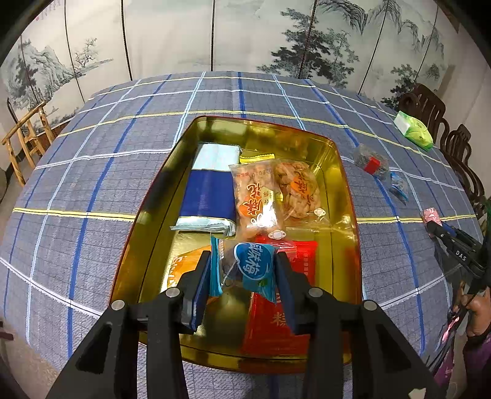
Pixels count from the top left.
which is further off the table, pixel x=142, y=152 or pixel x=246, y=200 Pixel x=246, y=200.
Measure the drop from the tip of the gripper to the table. Approx. 3.9 cm.
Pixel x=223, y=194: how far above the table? Approx. 1.8 cm.
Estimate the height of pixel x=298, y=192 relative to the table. Approx. 2.1 cm.
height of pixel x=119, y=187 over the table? Approx. 0.0 cm.
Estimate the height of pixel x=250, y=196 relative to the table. Approx. 3.0 cm.
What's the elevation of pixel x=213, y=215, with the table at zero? Approx. 1.9 cm.
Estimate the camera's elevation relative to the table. Approx. 16.8 cm.
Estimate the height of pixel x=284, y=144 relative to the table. Approx. 2.3 cm.
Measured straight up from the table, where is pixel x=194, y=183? Approx. 1.8 cm.
